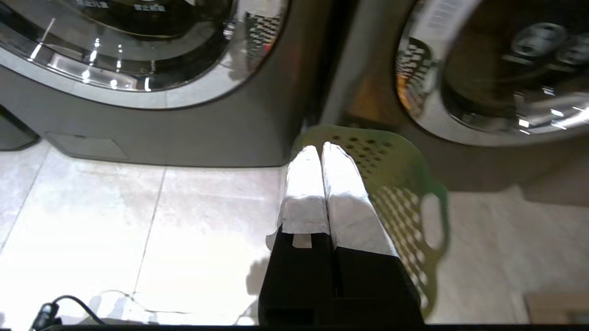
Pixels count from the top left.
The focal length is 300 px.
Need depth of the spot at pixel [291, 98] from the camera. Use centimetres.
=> around 63.8 cm
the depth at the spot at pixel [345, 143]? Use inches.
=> around 27.0 in
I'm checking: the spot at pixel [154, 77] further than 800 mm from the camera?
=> no
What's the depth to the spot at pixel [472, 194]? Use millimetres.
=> around 976 mm
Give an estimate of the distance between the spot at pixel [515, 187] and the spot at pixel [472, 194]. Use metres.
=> around 0.172 m
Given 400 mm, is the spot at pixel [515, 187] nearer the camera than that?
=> no
